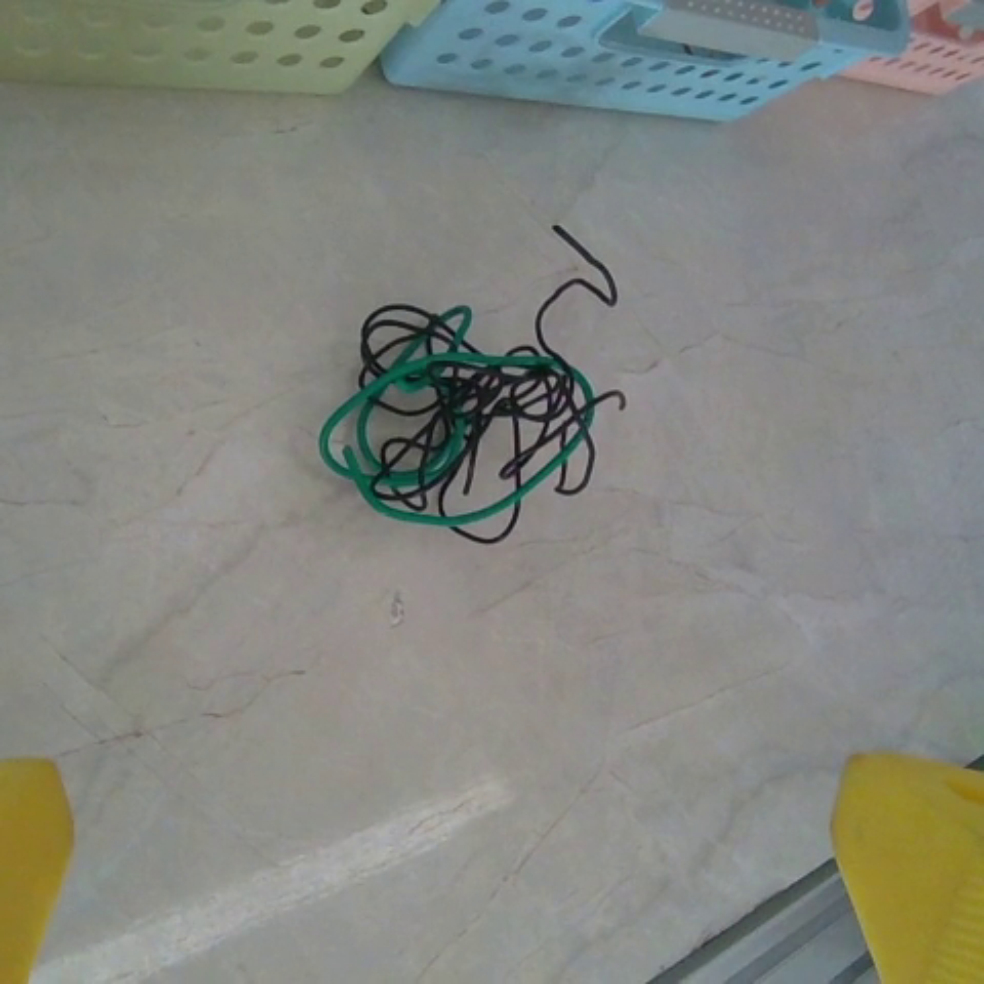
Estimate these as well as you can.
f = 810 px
### which direction does the blue basket near (708, 60) need to go to line up with the gripper, right or left as seen in the picture? Return JSON.
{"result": "left"}

### In the camera image, which side of the perforated basket near (275, 46) is the hand on: right or left? Return JSON.
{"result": "right"}

